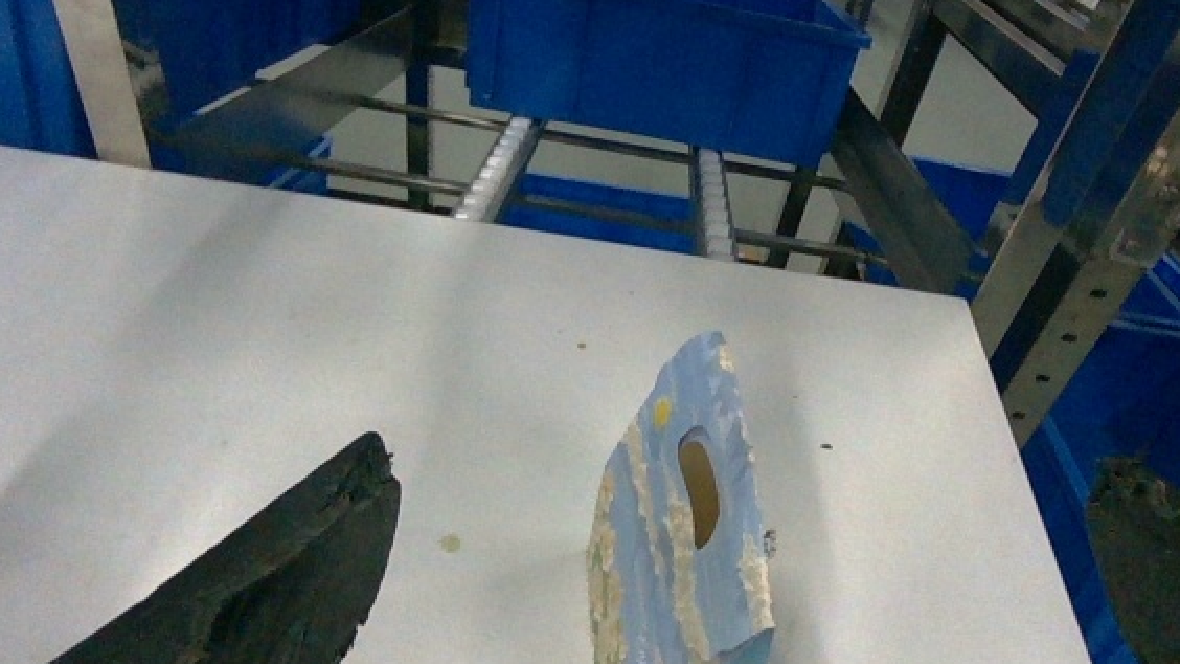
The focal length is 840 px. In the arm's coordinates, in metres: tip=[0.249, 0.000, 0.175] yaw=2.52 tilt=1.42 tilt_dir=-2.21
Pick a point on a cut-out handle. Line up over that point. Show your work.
Cut-out handle: at (697, 466)
Where the gripper would land: below the image
Offset right in the image ≈ 0.022 m
Offset up in the image ≈ 0.118 m
Image right, in the arm's axes = (cos(yaw), sin(yaw)) = (cos(2.52), sin(2.52)) = (-0.813, 0.582)
Image up, in the arm's axes = (-sin(yaw), cos(yaw)) = (-0.582, -0.813)
Move = offset right * image right + offset up * image up = 0.022 * (-0.813, 0.582) + 0.118 * (-0.582, -0.813) = (-0.087, -0.083) m
Target = tip + move = (0.249, 0.000) + (-0.087, -0.083) = (0.162, -0.083) m
Distance to move = sqrt((-0.087)^2 + (-0.083)^2) = 0.120 m
Lined up before moving (within 0.02 m)? 0.120 >= 0.02, so no
